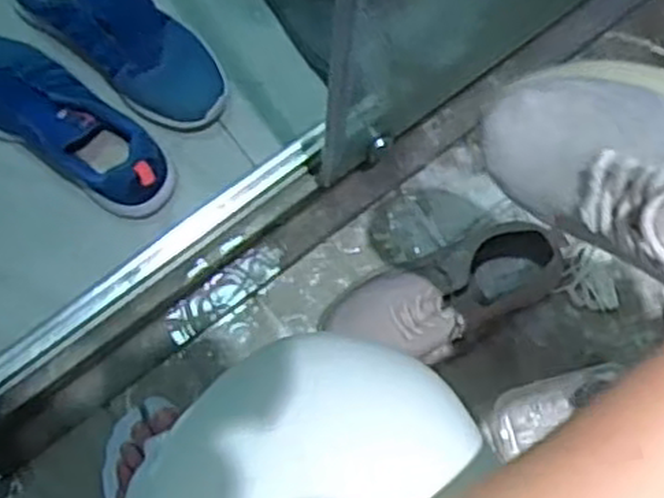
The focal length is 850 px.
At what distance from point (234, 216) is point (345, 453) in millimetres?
550

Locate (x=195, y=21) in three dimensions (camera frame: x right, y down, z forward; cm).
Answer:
(-15.0, -25.0, 92.8)

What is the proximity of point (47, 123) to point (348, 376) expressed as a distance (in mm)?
562

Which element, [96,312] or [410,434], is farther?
[96,312]

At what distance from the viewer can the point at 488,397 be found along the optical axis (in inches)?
33.40

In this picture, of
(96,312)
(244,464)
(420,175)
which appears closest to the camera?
(244,464)

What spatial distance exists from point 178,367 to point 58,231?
0.200 meters

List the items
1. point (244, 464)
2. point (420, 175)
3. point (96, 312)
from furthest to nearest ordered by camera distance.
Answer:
point (420, 175)
point (96, 312)
point (244, 464)

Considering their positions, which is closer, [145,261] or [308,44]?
[145,261]

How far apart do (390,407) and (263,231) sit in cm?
55.4

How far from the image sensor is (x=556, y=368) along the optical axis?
867 millimetres

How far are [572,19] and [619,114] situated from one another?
60.0cm

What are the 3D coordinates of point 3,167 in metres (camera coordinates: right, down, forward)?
(-0.346, -0.086, 0.887)

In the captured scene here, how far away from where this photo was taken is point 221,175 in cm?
88.5

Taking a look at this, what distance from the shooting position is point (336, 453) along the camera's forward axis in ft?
1.086

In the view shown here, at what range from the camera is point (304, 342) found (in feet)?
1.220

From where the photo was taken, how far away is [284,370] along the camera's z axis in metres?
0.356

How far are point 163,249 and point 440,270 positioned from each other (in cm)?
26.9

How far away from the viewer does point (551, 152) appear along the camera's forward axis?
44.1 centimetres

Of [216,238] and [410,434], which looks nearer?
[410,434]

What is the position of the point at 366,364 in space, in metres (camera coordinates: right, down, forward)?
(0.015, 0.049, 0.360)

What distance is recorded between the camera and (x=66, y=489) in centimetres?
81.2

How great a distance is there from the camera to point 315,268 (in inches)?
35.00
